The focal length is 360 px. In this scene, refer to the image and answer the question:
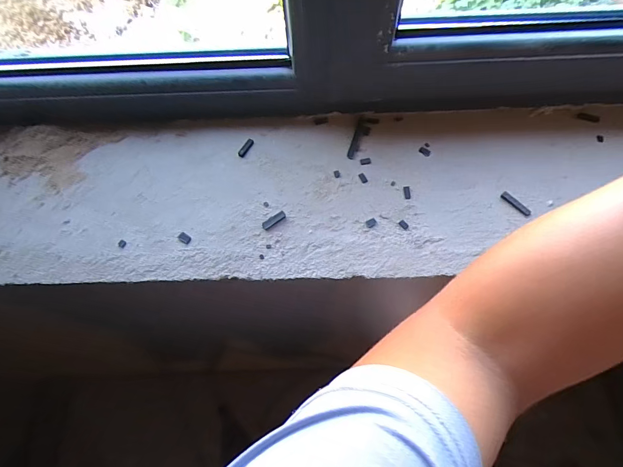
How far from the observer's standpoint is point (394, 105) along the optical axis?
1.593ft

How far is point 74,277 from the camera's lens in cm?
41.5

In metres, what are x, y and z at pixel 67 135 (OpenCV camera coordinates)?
(-0.328, -0.132, 0.489)

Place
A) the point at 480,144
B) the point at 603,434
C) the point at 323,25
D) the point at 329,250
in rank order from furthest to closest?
the point at 603,434 > the point at 480,144 > the point at 329,250 > the point at 323,25

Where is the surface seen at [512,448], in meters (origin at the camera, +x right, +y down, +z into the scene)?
(1.032, 1.102, 1.864)

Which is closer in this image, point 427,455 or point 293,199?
point 427,455

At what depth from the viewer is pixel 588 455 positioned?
1837 mm

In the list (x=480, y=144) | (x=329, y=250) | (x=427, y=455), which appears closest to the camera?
(x=427, y=455)

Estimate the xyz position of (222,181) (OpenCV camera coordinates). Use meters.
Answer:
(-0.113, -0.066, 0.460)

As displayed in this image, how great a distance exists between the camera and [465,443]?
0.163 metres

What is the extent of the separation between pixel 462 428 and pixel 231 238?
32.3 cm

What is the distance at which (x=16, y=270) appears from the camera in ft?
1.382

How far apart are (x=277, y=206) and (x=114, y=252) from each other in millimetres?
198

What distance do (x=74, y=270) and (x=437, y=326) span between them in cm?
40.4

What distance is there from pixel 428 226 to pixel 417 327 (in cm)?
24.1

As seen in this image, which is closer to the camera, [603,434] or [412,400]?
[412,400]

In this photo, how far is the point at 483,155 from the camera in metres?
0.472

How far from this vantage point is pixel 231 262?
1.378 ft

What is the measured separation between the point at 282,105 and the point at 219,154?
107 mm

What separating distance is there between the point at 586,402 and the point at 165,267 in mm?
2327

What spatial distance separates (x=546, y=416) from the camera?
1.873m

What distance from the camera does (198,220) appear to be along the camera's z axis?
44.3 cm
